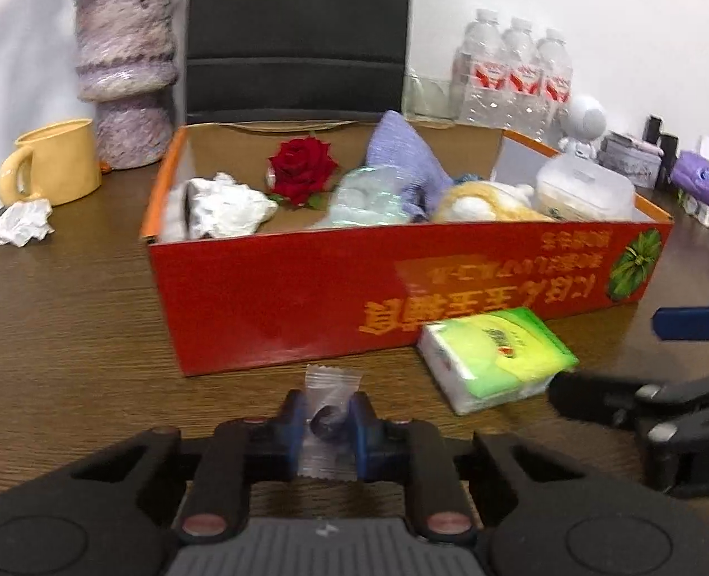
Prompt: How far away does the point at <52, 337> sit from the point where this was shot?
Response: That's 7.6 in.

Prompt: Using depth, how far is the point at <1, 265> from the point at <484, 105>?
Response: Approximately 24.2 in.

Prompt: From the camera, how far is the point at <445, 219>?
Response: Close to 9.8 in.

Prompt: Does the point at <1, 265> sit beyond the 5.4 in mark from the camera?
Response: Yes.

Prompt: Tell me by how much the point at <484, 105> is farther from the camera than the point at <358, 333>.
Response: The point at <484, 105> sits 14.0 in further back.

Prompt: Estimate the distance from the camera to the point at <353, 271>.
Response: I'd estimate 6.8 in.

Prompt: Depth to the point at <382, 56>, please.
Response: The camera is 16.9 in from the point at <382, 56>.

